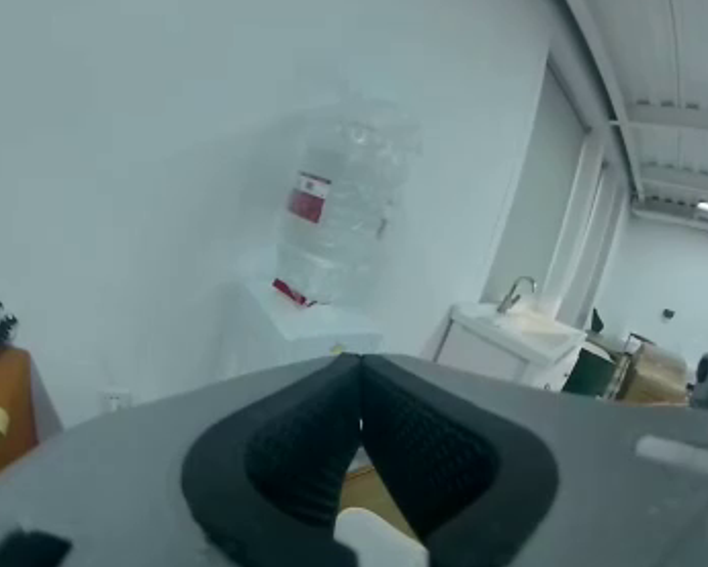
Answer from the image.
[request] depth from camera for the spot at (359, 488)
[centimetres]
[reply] ~54.0 cm
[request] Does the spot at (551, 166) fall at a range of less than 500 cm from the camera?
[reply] yes
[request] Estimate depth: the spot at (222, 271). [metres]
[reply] ~0.812 m
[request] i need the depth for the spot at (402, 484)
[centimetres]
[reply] ~10.2 cm
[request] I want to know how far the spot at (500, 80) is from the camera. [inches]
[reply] ~45.7 in
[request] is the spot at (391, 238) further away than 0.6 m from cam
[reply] yes
